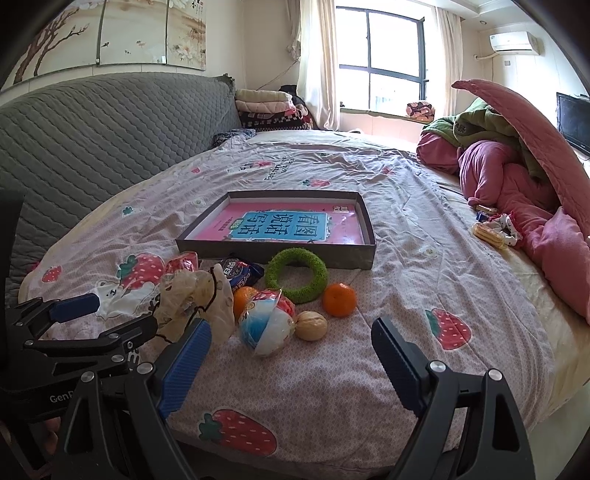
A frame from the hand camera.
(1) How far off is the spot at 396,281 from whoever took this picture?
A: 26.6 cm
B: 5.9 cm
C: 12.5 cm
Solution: A
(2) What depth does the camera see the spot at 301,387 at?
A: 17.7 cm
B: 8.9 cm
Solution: A
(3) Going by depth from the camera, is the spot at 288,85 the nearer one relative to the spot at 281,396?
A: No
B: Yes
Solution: A
